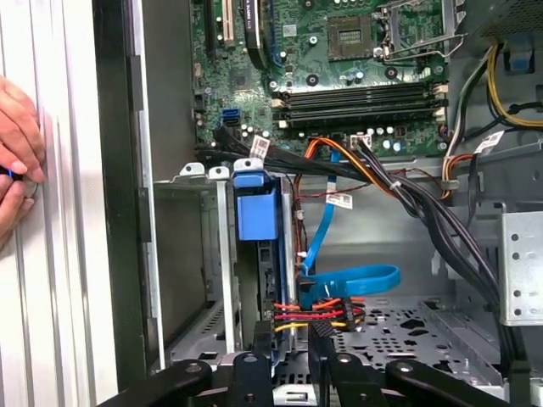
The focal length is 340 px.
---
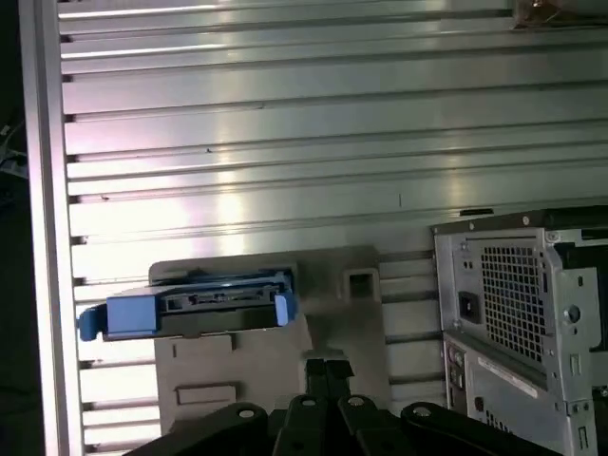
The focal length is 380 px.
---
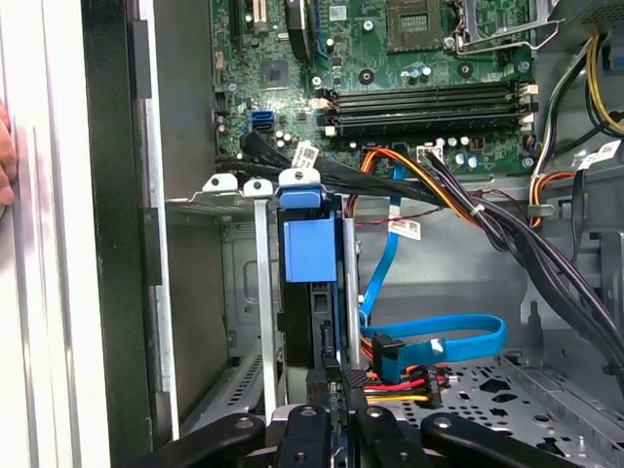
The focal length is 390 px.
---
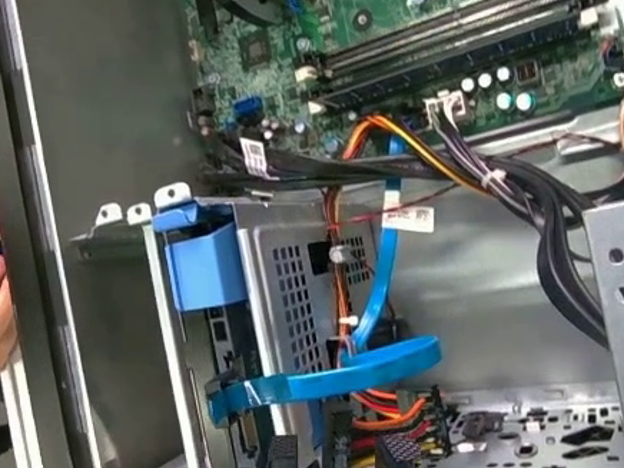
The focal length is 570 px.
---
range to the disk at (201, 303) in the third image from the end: 0.209 m
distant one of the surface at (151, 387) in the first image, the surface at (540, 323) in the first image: the surface at (540, 323) in the first image
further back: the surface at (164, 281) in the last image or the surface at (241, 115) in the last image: the surface at (241, 115) in the last image
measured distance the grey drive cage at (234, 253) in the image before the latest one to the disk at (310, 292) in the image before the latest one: 0.167 m
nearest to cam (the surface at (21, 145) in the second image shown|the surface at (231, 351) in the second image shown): the surface at (231, 351) in the second image shown
